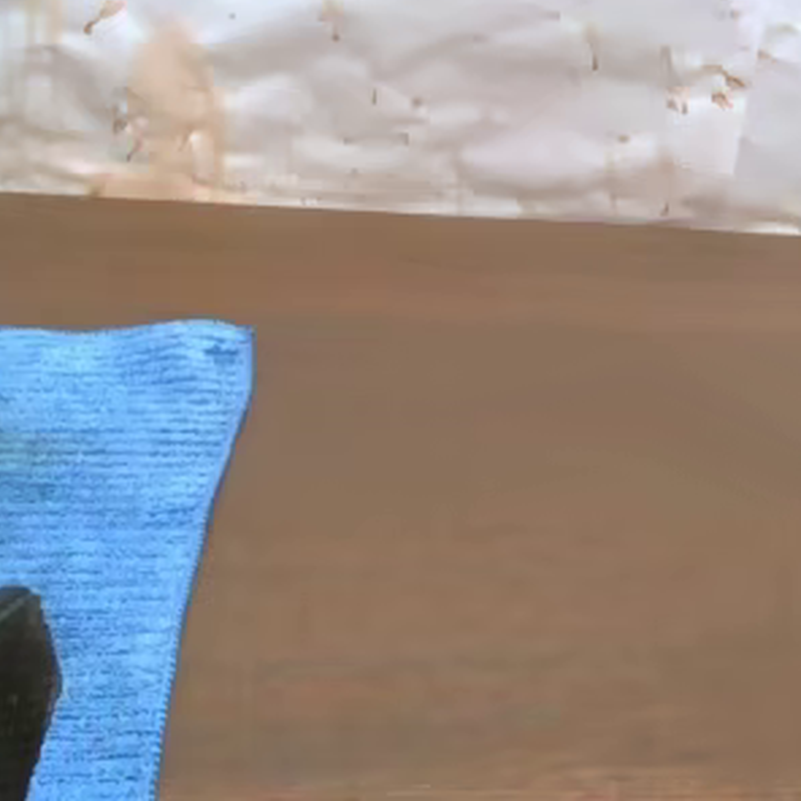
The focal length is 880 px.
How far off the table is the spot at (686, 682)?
Relative to the table, the height of the spot at (686, 682) is 0.0 centimeters.
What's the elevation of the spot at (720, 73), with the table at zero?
The spot at (720, 73) is 10.9 centimeters above the table.
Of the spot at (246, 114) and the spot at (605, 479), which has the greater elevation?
The one that's higher is the spot at (246, 114).
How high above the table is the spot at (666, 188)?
Measured up from the table, the spot at (666, 188) is at 2.5 centimeters.
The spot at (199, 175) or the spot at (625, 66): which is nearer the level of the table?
Of the spot at (199, 175) and the spot at (625, 66), the spot at (199, 175) is lower.
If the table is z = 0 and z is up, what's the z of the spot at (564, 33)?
Relative to the table, the height of the spot at (564, 33) is 12.6 centimeters.
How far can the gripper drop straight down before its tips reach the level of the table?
The fingertips are 17.4 centimeters off the table.
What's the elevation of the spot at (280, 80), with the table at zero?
The spot at (280, 80) is 8.4 centimeters above the table.
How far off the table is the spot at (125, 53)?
The spot at (125, 53) is 9.5 centimeters above the table.
